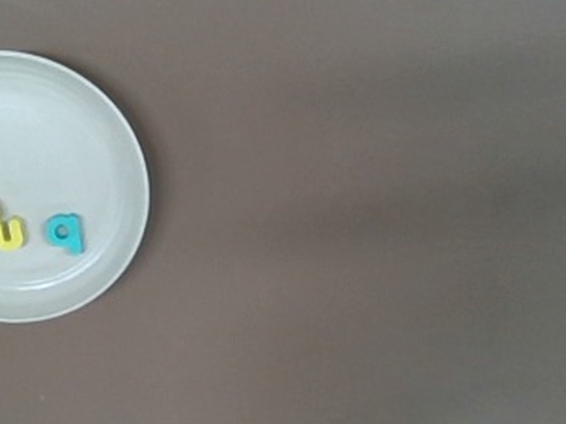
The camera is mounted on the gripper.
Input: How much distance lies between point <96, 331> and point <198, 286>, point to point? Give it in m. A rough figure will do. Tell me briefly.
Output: 0.09 metres
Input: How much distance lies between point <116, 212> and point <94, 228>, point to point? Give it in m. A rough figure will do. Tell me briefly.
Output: 0.02 metres
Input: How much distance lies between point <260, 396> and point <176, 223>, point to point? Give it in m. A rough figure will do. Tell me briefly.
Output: 0.17 metres
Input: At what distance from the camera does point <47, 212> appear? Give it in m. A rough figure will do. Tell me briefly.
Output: 0.51 metres from the camera.
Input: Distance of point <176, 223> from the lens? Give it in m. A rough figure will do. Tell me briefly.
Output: It's 0.54 metres away.
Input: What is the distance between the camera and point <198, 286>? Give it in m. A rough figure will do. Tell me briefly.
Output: It's roughly 0.56 metres from the lens.
